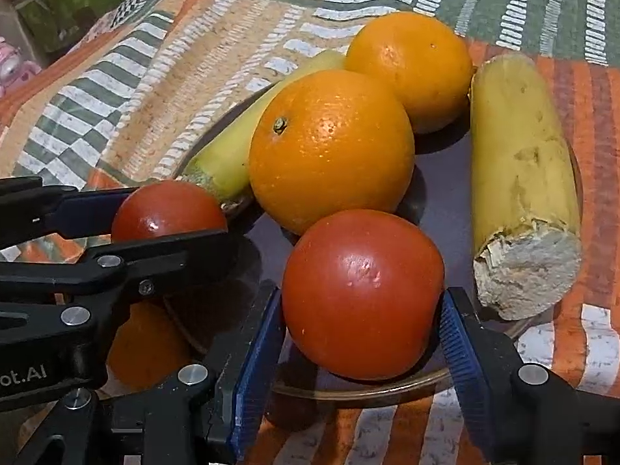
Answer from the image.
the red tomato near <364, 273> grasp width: 0.043 meters
